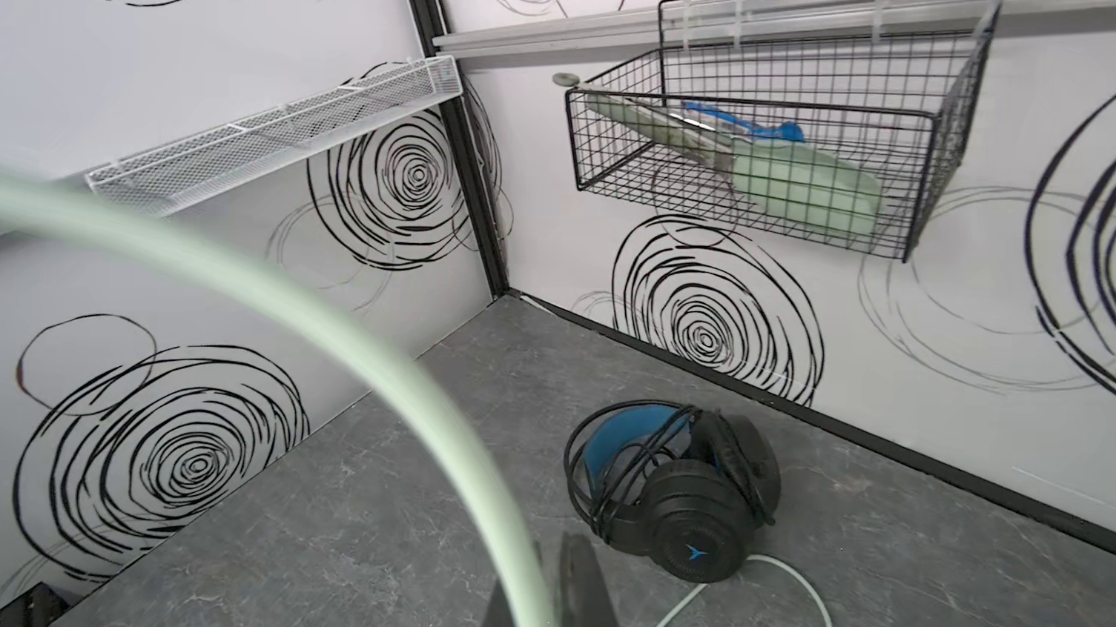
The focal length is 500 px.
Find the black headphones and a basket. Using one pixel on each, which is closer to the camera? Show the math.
Black headphones: pixel (677, 505), depth ≈ 42.4 cm
Basket: pixel (801, 137), depth ≈ 35.9 cm
Compare the depths: 35.9 < 42.4
Closer: basket
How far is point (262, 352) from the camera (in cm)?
72.1
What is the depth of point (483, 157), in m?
0.889
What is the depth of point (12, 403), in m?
0.549
